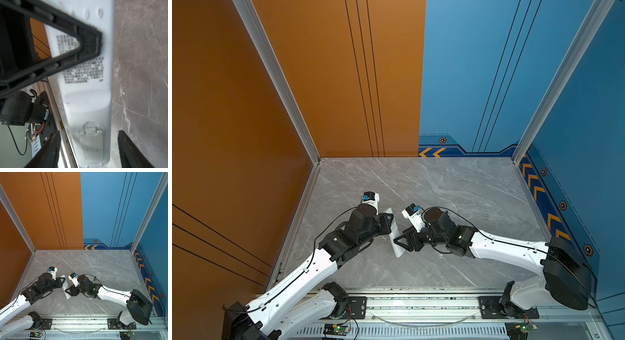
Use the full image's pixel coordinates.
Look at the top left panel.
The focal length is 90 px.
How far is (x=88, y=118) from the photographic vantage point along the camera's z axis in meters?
0.094

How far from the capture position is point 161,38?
9.02 inches

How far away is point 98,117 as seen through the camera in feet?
0.308

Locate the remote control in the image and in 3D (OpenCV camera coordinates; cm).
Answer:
[90, 101], at (0.6, 1.5, 8.7)

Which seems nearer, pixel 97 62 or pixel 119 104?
pixel 97 62

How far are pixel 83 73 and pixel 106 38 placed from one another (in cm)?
2.9

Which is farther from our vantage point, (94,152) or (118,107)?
(118,107)

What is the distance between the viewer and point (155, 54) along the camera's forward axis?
0.223m

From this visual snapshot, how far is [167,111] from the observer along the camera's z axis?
0.576ft

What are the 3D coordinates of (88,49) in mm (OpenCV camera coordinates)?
(3, -22, 63)

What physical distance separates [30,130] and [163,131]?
0.428 m

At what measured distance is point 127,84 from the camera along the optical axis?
0.783 feet

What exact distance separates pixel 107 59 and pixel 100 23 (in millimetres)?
23

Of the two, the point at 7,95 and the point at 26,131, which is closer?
the point at 7,95

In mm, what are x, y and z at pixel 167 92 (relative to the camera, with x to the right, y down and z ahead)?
(175, 17, 185)

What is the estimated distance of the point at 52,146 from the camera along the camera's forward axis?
0.074 m

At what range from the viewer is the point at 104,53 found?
68 mm
